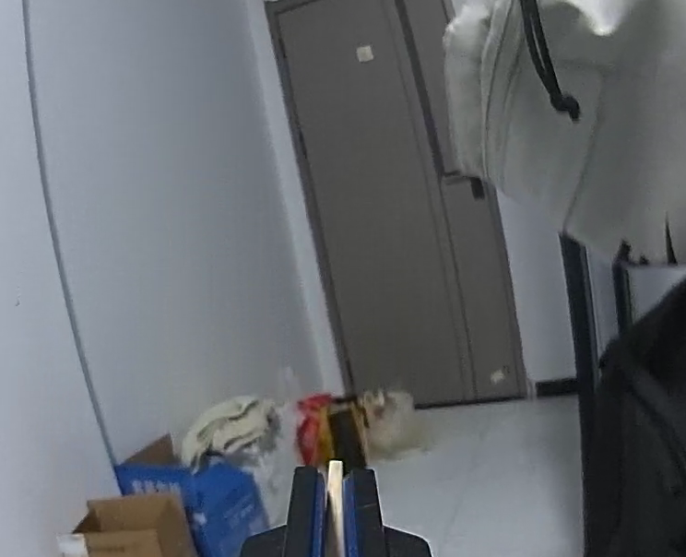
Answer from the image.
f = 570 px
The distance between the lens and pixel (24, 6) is 1.20 m.
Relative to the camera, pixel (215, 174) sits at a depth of 1.99 m.
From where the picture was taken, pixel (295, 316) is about 2.40 m away.
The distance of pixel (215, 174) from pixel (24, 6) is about 0.94 m.
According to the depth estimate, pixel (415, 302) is 2.42 m from the camera.
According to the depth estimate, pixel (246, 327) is 2.01 m from the camera.
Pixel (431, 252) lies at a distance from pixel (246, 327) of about 0.84 m.
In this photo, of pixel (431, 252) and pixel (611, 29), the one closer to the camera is pixel (611, 29).
